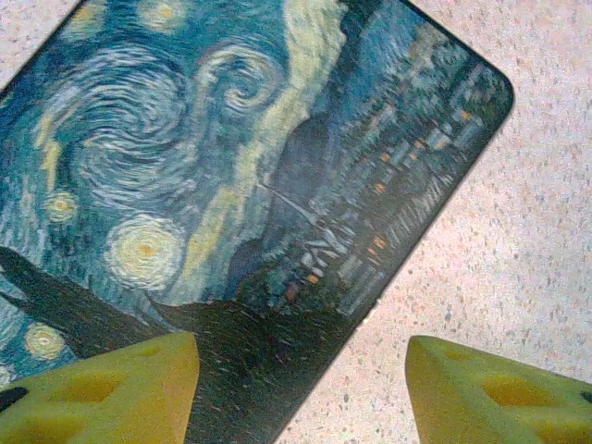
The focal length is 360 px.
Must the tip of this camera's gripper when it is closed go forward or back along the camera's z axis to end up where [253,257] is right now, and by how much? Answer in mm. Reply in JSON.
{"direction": "forward", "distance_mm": 54}

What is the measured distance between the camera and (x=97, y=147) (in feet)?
0.478

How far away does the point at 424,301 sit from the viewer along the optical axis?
0.237m

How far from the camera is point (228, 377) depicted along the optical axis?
5.68 inches

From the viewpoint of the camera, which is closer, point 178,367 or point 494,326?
point 178,367

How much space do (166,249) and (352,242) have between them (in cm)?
7.6

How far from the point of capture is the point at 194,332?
0.144 metres

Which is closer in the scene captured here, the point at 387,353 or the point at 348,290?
the point at 348,290

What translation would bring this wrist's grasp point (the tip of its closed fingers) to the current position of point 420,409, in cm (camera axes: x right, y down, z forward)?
(2.8, 1.0, -0.9)

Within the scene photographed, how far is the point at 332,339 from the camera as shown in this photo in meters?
0.147

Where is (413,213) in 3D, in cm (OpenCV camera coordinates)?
(5.0, -0.4, 15.2)

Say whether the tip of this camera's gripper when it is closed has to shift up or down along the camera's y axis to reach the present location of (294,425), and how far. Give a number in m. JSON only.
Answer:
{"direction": "down", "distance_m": 0.096}

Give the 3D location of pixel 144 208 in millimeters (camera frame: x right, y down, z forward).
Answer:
(-61, -5, 146)

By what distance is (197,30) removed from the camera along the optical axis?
5.94 inches

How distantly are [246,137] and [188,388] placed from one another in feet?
0.323

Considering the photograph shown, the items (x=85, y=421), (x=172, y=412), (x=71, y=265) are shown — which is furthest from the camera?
(x=71, y=265)

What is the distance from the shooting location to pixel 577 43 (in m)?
0.251

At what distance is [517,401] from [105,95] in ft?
0.554

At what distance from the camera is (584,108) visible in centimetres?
24.9

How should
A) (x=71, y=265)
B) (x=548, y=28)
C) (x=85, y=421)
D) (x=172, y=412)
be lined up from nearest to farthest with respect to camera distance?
(x=85, y=421) → (x=172, y=412) → (x=71, y=265) → (x=548, y=28)

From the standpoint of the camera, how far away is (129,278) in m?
0.144

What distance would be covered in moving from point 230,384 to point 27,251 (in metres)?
0.097

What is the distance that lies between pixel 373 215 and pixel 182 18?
0.116 meters

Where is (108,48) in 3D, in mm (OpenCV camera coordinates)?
(-78, -72, 148)

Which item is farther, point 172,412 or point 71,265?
point 71,265

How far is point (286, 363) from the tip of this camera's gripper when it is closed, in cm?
5.8

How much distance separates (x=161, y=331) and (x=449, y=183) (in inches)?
5.28
